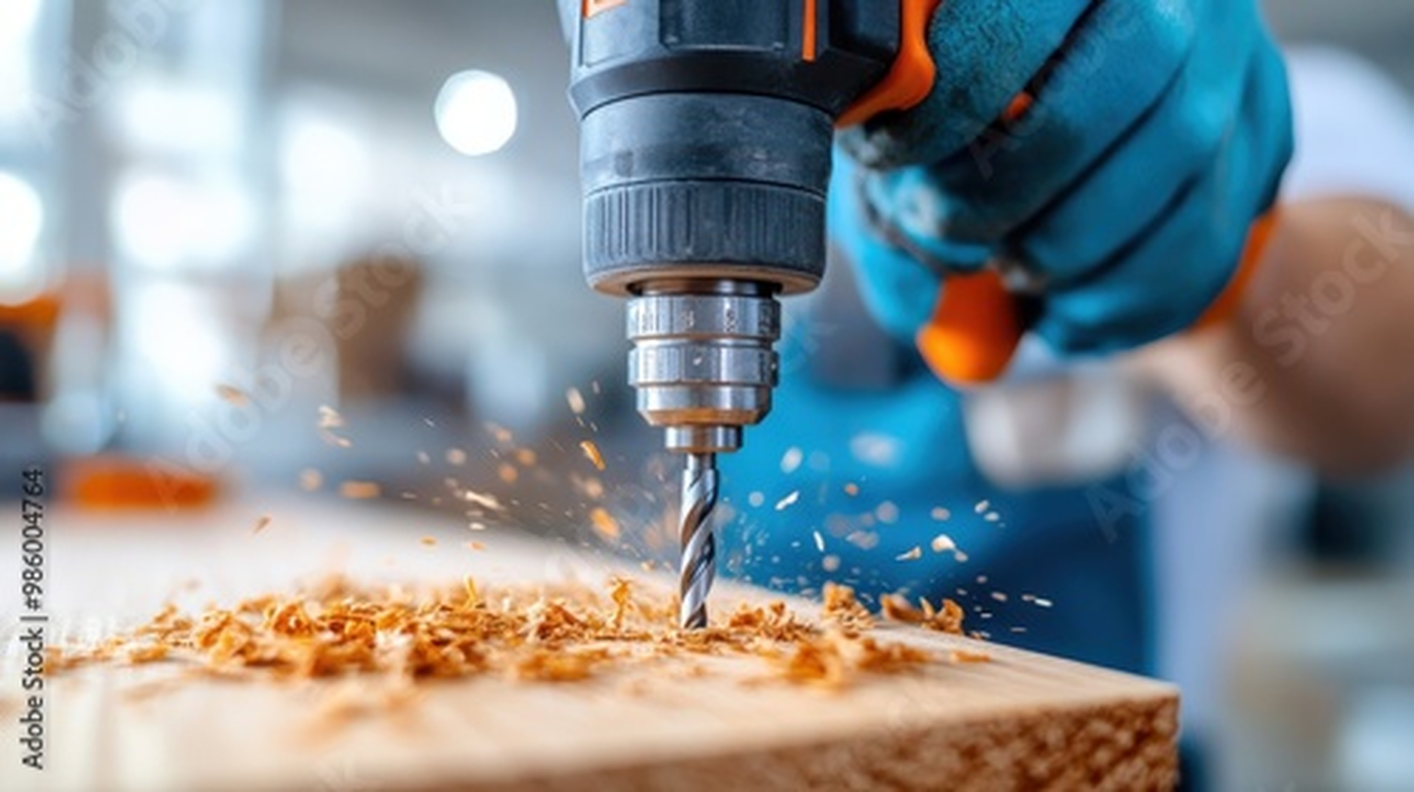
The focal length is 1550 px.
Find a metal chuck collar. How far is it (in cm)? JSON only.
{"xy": [702, 360], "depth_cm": 33.2}
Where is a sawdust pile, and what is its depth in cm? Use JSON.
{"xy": [513, 637], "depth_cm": 35.0}
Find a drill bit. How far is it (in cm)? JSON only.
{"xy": [697, 538], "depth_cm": 36.2}
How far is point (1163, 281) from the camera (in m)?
0.455
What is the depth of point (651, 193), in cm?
32.9
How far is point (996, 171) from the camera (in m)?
0.405
